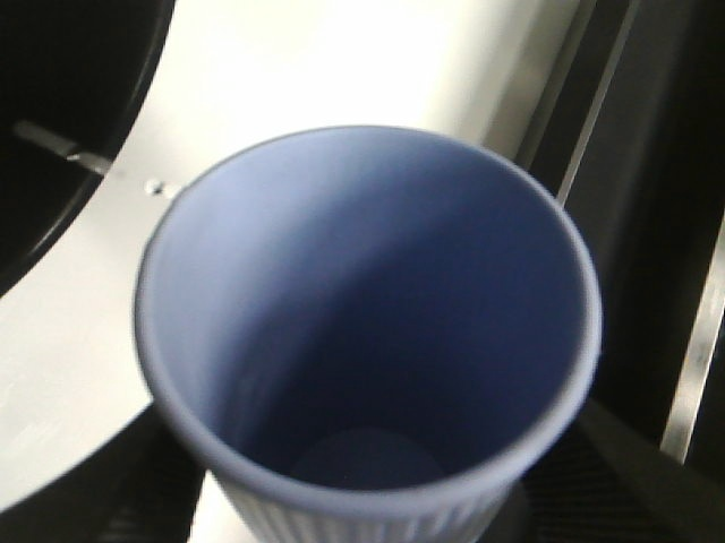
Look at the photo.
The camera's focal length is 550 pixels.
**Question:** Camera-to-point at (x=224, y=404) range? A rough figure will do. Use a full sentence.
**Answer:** The depth of the point at (x=224, y=404) is 5 in.

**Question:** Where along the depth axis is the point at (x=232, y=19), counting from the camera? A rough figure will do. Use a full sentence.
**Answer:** Seen from the camera, the point at (x=232, y=19) lies at a depth of 16 in.

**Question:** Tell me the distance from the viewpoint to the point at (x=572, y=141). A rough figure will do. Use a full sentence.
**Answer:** The distance from the camera to the point at (x=572, y=141) is 13 in.

